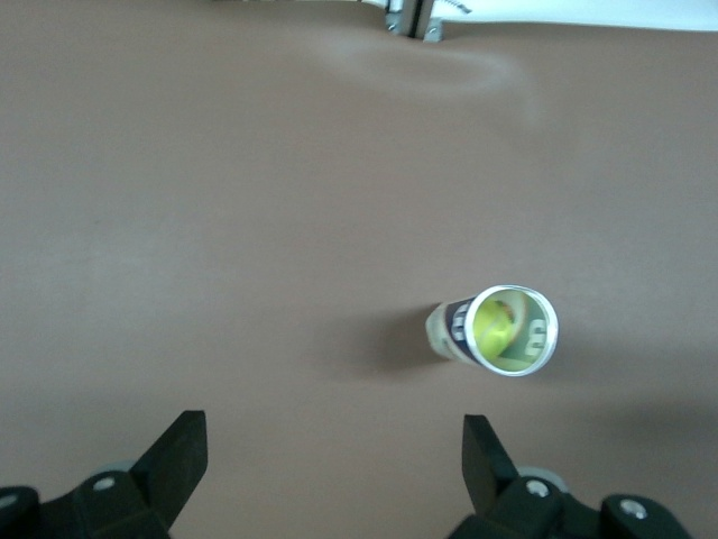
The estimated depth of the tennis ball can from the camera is 0.431 m.
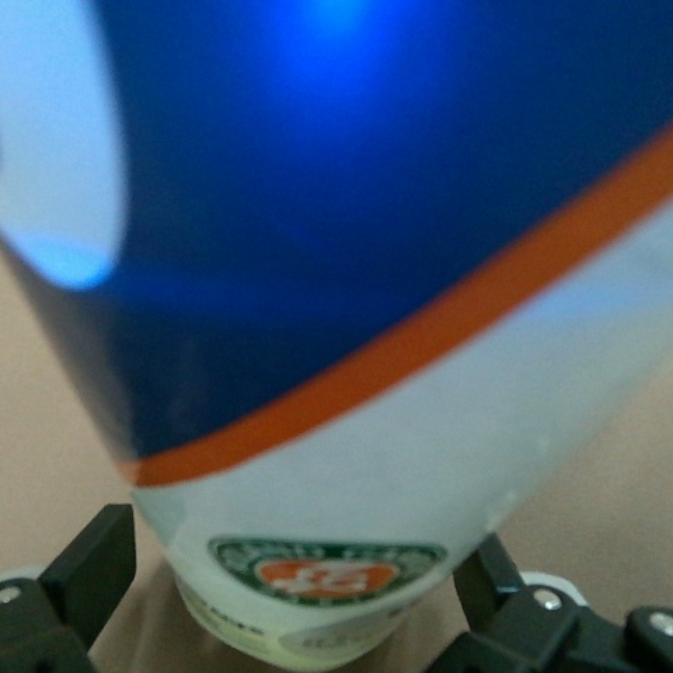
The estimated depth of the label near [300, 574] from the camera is 0.111 m.
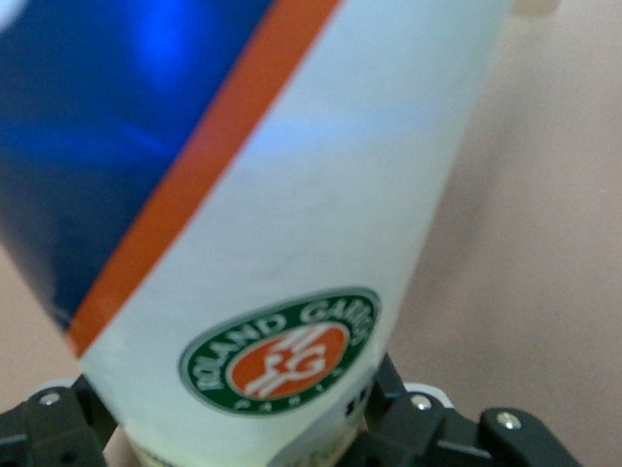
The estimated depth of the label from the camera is 0.060 m.
